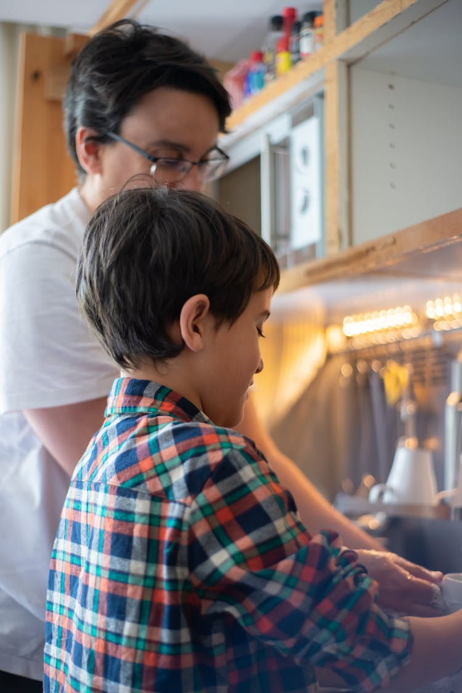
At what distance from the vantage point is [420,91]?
4.09 feet

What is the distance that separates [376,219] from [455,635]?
0.82 metres

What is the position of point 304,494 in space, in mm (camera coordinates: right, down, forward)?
(108, 217, 1110)

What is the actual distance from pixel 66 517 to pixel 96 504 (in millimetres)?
103

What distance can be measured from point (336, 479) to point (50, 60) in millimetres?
1389

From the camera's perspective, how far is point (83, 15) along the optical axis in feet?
6.67

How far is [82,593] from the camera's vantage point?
0.72 m

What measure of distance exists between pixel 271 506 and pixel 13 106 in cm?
245

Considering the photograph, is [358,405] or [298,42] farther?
[358,405]

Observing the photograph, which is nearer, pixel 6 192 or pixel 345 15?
pixel 345 15

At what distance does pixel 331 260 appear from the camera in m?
1.43

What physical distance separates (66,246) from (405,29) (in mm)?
661

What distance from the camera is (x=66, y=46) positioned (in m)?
2.02

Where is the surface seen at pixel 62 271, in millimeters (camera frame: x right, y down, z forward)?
(-223, -99, 1006)

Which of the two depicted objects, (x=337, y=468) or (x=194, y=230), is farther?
(x=337, y=468)

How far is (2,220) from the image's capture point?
268 centimetres

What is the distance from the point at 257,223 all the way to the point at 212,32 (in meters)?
0.51

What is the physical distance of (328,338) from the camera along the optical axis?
7.09 ft

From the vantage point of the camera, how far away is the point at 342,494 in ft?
6.41

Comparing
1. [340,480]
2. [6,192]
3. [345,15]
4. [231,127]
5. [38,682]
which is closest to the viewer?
[38,682]

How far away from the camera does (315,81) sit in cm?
152

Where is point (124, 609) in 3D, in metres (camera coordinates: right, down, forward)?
(-0.09, 0.23, 0.66)

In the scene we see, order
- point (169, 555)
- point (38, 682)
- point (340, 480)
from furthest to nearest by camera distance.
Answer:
point (340, 480), point (38, 682), point (169, 555)
